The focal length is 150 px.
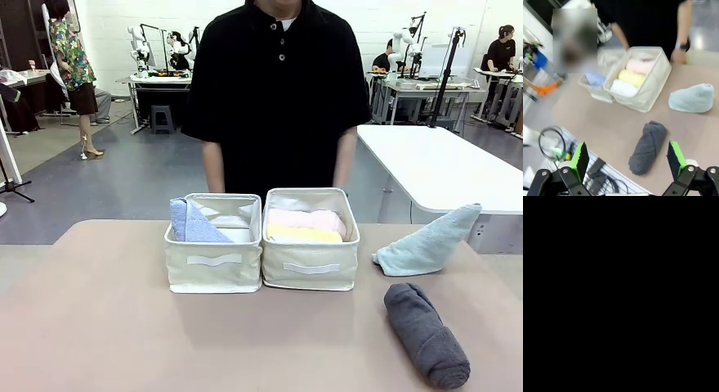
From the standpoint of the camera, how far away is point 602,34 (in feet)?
11.058

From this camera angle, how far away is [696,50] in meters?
1.813

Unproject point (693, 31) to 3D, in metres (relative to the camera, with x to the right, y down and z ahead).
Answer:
(1.172, -1.095, 2.048)

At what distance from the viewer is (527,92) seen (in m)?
3.670

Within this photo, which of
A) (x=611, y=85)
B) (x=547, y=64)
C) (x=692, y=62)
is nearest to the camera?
(x=611, y=85)

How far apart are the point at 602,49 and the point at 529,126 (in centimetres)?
259.8

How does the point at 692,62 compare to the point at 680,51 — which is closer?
the point at 680,51

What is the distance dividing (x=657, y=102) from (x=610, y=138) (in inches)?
10.93

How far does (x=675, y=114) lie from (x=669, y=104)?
0.050 meters

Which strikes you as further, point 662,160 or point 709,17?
point 709,17

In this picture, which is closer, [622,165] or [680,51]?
[622,165]

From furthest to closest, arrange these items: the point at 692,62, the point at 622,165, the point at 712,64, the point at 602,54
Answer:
the point at 692,62 → the point at 712,64 → the point at 602,54 → the point at 622,165

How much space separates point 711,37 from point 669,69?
68.61 inches

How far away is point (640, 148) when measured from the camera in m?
0.511

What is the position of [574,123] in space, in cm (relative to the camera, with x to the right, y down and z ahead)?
(-29.4, 15.7, 89.8)

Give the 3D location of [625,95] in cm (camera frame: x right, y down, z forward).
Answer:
(1.9, -1.1, 60.0)

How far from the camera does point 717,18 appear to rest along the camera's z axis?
6.334 ft

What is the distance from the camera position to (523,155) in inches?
106.76

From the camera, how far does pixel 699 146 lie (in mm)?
466

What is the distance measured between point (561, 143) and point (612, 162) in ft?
1.927

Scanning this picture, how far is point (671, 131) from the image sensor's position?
55.6 centimetres

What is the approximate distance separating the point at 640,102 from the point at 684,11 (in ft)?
1.587

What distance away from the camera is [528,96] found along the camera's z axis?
145.63 inches
